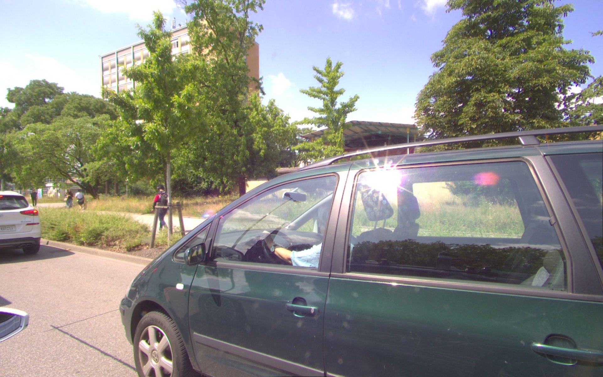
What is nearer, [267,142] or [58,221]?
[58,221]

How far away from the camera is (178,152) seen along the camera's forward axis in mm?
8826

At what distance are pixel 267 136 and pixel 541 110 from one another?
1403 cm

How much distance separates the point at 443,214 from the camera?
142 cm

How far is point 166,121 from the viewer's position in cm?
799

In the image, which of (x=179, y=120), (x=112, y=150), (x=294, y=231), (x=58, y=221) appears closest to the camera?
(x=294, y=231)

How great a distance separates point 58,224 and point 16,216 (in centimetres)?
331

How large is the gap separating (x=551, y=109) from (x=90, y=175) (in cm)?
3109

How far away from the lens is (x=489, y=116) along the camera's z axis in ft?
39.7

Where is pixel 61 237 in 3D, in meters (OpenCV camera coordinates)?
(-7.78, 1.34, 9.95)

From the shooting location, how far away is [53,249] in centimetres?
883

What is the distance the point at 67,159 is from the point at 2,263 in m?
24.4

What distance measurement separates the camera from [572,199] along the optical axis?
117 cm

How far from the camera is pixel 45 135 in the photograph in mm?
27636

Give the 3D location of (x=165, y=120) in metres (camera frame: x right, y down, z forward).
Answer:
(-3.52, -1.84, 8.00)

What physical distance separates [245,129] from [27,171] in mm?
19154

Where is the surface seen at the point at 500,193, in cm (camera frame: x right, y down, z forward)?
(89, -1, 139)

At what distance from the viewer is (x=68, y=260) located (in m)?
7.25

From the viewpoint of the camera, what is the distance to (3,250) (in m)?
8.63

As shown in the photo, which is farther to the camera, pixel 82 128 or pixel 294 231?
pixel 82 128

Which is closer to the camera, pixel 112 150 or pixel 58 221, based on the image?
pixel 58 221

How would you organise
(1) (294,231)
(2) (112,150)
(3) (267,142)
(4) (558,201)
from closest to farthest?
(4) (558,201) < (1) (294,231) < (2) (112,150) < (3) (267,142)

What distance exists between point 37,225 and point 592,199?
10.3 meters
